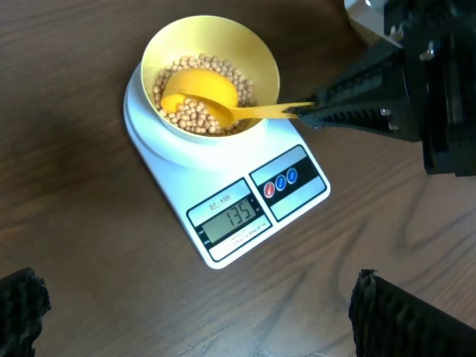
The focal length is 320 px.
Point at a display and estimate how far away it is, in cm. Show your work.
Position in the image: (237, 214)
Opposite edges: (206, 234), (251, 206)
Apparent size = √((251 − 206)² + (234 − 206)²) = 53 px
Real size ≈ 5.2 cm
Depth = focal length × real size ÷ apparent size = 320 × 5.2 ÷ 53 = 31.4 cm
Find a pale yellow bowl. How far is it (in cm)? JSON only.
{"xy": [209, 35], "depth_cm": 30.3}
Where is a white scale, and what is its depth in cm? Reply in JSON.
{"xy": [240, 184], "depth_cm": 31.3}
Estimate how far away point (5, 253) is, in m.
0.29
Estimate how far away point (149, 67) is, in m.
0.28
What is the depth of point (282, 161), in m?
0.33
